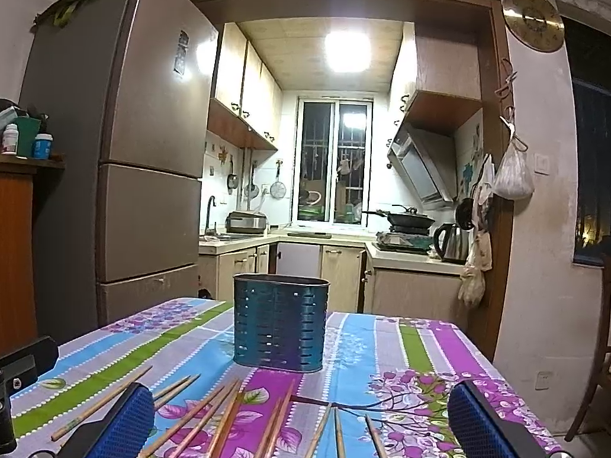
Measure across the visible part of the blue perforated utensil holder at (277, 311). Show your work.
True size ≈ 14.2 cm
Edge pixels: (234, 319), (324, 326)
Size in the image = √((324 − 234)² + (326 − 319)²) = 90 px
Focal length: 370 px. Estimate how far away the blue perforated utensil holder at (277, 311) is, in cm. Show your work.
Distance = focal length × true size / size in the image = 370 × 14.2 / 90 = 58.4 cm
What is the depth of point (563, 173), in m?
1.269
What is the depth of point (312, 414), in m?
0.427
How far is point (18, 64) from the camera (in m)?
0.935
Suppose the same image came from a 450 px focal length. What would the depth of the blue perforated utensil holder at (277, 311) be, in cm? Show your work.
Distance = focal length × true size / size in the image = 450 × 14.2 / 90 = 71.0 cm
